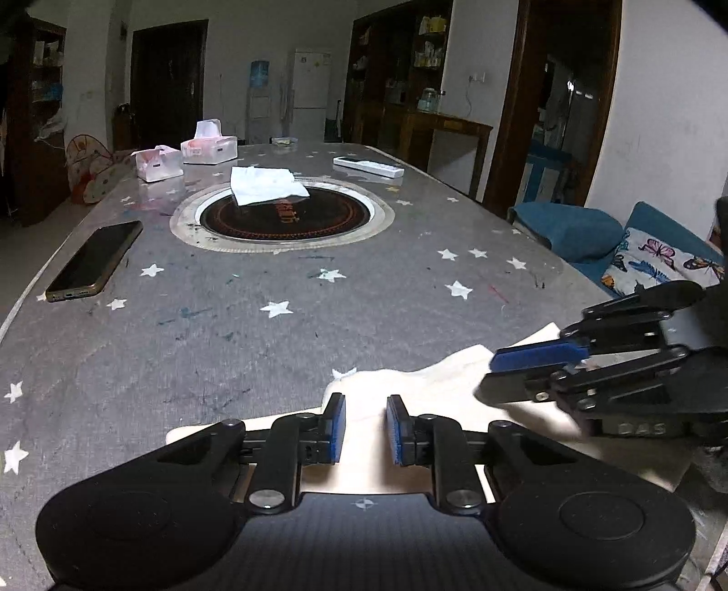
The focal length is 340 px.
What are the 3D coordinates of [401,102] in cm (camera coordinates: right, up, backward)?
(40.2, 251.6, -330.2)

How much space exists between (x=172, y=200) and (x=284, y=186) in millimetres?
189

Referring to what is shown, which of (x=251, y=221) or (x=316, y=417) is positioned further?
(x=251, y=221)

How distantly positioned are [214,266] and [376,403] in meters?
0.217

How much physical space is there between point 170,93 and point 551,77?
455.1cm

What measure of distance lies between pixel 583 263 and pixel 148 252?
146.1 centimetres

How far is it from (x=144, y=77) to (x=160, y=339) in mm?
4881

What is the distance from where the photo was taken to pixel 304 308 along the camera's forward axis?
260 millimetres

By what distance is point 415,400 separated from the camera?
0.185 meters

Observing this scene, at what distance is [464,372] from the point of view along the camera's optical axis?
0.684ft

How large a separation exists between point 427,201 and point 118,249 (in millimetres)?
454

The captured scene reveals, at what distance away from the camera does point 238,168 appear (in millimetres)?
539

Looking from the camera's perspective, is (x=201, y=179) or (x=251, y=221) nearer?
(x=251, y=221)

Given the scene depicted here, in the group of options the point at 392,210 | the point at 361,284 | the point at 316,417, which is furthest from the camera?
the point at 392,210

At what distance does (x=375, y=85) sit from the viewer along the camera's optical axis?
3.555 m

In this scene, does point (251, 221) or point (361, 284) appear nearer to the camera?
point (361, 284)

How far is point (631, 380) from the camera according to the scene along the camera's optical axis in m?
0.111

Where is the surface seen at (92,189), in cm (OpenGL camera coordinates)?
(-247.2, 117.6, -212.2)

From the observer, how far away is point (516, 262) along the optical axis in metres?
0.382

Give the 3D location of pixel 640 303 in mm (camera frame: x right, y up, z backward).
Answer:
(162, 10, -151)

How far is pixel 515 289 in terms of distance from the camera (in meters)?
0.325

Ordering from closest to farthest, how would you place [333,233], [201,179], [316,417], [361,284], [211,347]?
[316,417], [211,347], [361,284], [333,233], [201,179]

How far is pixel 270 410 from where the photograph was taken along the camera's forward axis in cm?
18.1
